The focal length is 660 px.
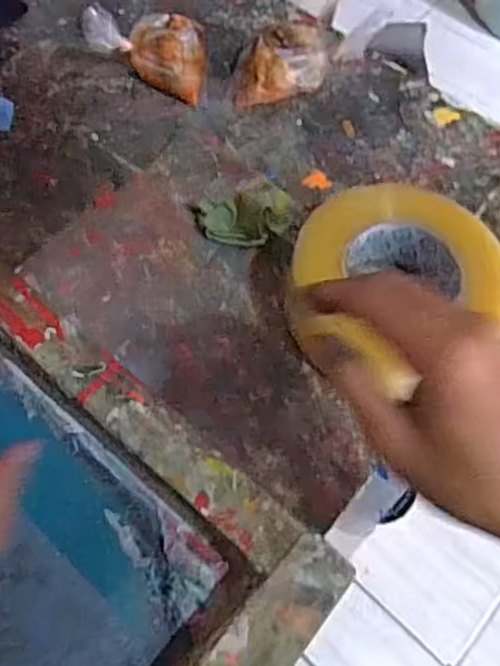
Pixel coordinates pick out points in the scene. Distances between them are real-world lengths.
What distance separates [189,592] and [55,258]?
25.6 centimetres

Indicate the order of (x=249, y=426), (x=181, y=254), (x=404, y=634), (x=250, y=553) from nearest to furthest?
(x=250, y=553)
(x=249, y=426)
(x=181, y=254)
(x=404, y=634)

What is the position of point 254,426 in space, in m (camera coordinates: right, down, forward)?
(0.002, 0.063, 0.463)

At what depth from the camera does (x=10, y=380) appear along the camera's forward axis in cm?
45.3

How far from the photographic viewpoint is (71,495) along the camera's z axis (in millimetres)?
429

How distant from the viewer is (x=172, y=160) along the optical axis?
21.24 inches

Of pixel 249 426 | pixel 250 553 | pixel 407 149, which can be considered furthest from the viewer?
pixel 407 149

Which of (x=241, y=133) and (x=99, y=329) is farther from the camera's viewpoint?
(x=241, y=133)

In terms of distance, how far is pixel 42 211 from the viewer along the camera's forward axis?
517 millimetres

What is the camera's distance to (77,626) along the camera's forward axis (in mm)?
400

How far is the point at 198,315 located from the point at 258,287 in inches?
1.99

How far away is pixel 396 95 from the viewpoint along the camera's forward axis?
0.582m

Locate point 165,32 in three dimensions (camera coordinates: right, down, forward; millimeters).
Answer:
(-72, -260, 549)

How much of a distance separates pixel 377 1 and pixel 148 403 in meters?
1.332

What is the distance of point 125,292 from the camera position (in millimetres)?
495

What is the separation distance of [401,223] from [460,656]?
795mm

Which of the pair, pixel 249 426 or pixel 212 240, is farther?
pixel 212 240

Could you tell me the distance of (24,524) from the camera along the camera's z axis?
417 mm

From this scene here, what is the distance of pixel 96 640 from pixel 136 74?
0.448 metres

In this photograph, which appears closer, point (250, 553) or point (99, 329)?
point (250, 553)

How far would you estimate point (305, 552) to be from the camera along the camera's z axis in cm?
39.5

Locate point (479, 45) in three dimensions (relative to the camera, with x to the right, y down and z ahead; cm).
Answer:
(48.5, -61.6, 142.9)

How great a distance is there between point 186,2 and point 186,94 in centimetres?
12.3
